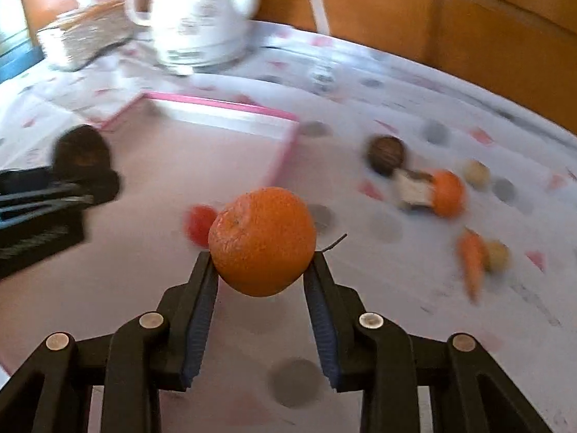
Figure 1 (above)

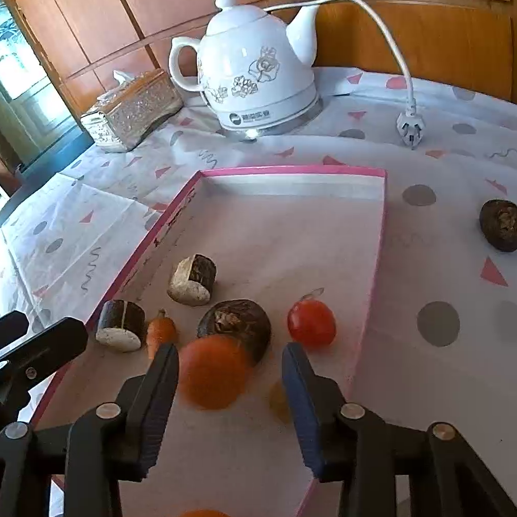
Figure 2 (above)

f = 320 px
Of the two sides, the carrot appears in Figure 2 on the left.
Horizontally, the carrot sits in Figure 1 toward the right.
